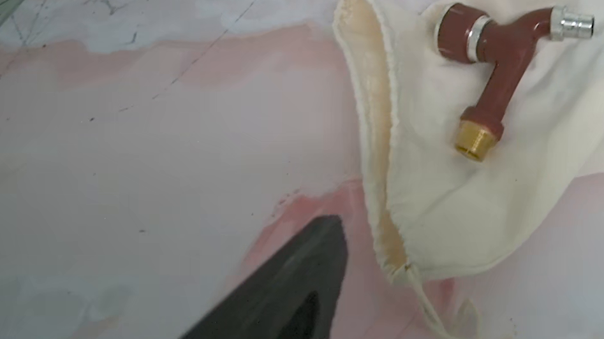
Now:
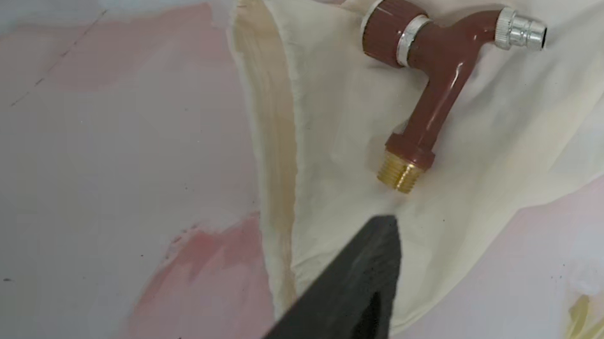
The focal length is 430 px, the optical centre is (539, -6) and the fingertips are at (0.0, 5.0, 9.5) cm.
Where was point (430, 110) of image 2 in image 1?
[497, 89]
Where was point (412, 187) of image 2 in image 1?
[484, 156]
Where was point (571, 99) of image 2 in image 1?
out of view
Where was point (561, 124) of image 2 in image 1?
out of view
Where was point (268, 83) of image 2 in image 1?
[368, 58]
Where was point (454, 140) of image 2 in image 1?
[519, 117]
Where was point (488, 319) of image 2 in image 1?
[563, 274]
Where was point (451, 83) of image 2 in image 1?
[514, 69]
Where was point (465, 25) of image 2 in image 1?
[523, 21]
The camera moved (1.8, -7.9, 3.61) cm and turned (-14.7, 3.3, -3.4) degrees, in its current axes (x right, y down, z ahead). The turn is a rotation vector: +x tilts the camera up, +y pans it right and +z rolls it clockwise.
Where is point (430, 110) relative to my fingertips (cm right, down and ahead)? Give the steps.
Match in image 1: (497, 89)
Lens distortion: small
Corrected for the turn = (497, 89) rotated by (14.7, -3.3, 3.4) degrees = (471, -26)
Disparity in y = -26 - 110 = -136 px
Pixels from centre = -26 - (-6) = -20 px
Depth = (focal length * move down - pixels from centre * move ahead) / disparity = (430 * (-7.9) - (-20) * 3.61) / (-136) = (-3397 - (-72.2)) / (-136) = -3324.8 / (-136) = 24.4 cm
Right of the camera ~ -6.2 cm
Down from the camera ~ 6.2 cm
Offset = (right, down, depth) - fingertips = (-6.2, 6.2, 24.4) - (0.0, 5.0, 9.5) = (-6.2, 1.2, 14.9) cm
If I closed now, would that point be between the fingertips? no
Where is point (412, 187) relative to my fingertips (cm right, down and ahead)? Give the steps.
Match in image 1: (484, 156)
Lens distortion: small
Corrected for the turn = (484, 156) rotated by (14.7, -3.3, 3.4) degrees = (457, 36)
Disparity in y = 36 - 187 = -151 px
Pixels from centre = 36 - (-6) = 42 px
Depth = (focal length * move down - pixels from centre * move ahead) / disparity = (430 * (-7.9) - 42 * 3.61) / (-151) = (-3397 - 151.62) / (-151) = -3548.62 / (-151) = 23.5 cm
Right of the camera ~ -7.0 cm
Down from the camera ~ 9.9 cm
Offset = (right, down, depth) - fingertips = (-7.0, 9.9, 23.5) - (0.0, 5.0, 9.5) = (-7.0, 4.9, 14.0) cm
If I closed now, would that point be between the fingertips? no
